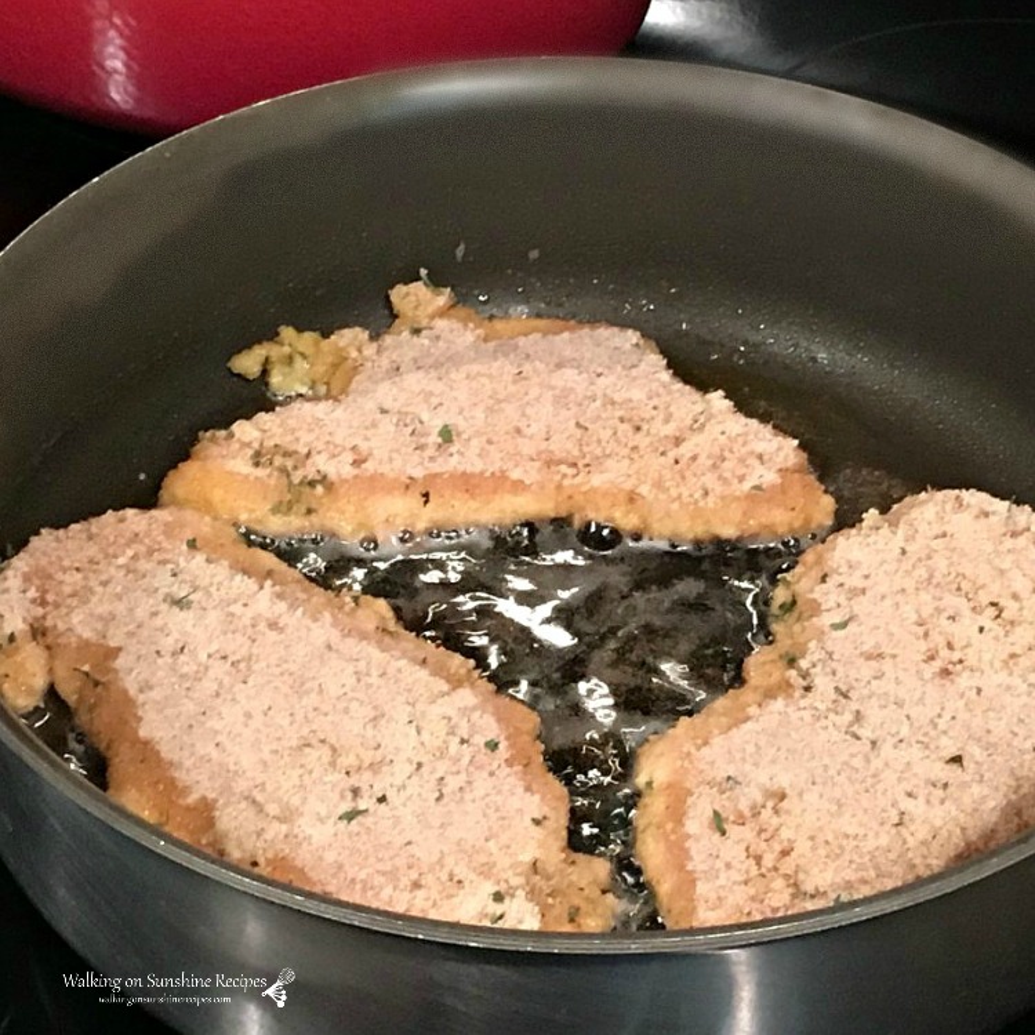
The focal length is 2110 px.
range the breaded chicken cutlet near 493,439 to the spot at 257,540: 5.8 centimetres
viewer distance to the breaded chicken cutlet near 493,439: 47.7 centimetres
distance from camera to the spot at 257,540: 46.8 centimetres
the spot at 294,283 distance from lens: 49.7 centimetres
distance from camera to the spot at 400,457: 47.3 centimetres
lens-to-spot at 250,280 distance: 48.8 centimetres
